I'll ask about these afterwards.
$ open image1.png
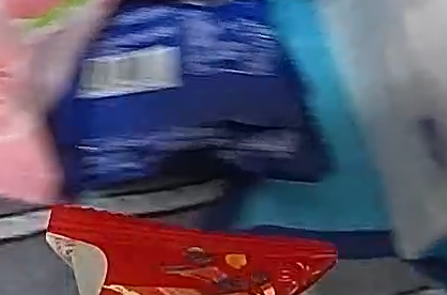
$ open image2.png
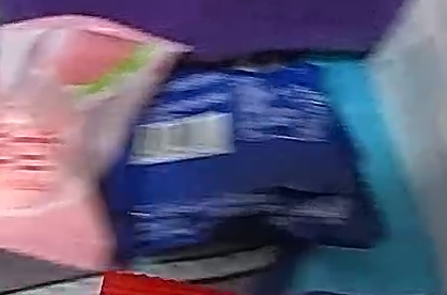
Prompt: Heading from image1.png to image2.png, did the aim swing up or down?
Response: Up.

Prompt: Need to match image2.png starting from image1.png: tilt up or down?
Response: Up.

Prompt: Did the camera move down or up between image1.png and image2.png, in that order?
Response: Up.

